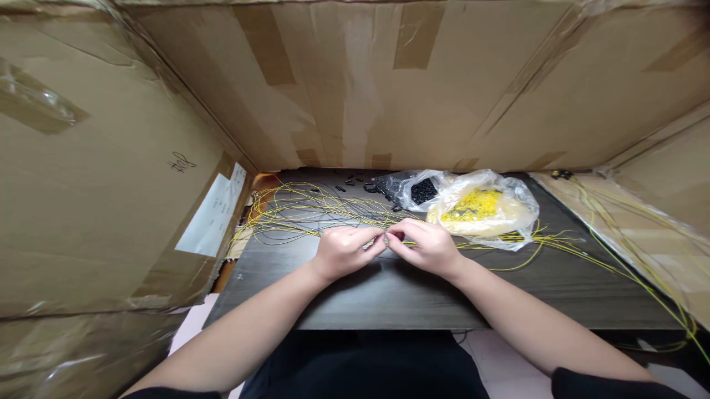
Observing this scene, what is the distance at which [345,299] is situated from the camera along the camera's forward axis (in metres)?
0.292

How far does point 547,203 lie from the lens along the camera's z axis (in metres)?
0.460

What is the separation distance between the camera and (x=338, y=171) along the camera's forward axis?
548mm

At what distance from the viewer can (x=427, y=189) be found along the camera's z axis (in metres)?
0.476

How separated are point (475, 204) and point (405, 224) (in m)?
0.296

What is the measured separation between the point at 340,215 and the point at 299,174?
25.3 cm

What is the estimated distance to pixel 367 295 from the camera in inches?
11.59

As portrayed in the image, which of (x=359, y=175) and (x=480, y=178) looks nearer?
(x=480, y=178)

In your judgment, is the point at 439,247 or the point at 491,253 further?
the point at 491,253

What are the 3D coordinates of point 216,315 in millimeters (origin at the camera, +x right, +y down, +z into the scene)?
(-234, 251, 285)

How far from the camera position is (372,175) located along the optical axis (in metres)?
0.541

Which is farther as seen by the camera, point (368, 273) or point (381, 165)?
point (381, 165)

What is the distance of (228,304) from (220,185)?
0.295m

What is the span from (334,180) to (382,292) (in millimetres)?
379

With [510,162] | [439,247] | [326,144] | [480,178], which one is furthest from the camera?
[510,162]

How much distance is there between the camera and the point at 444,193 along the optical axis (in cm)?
41.8

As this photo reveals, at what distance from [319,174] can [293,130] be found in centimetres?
17.3

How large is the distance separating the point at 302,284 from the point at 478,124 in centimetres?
52.6

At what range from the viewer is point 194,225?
0.990 ft

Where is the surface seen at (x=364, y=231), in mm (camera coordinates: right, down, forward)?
(7, 61, 255)

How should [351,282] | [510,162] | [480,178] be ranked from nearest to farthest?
[351,282] < [480,178] < [510,162]

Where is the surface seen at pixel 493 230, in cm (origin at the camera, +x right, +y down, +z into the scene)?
(27.6, 8.4, 35.8)

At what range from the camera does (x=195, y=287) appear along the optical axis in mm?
298
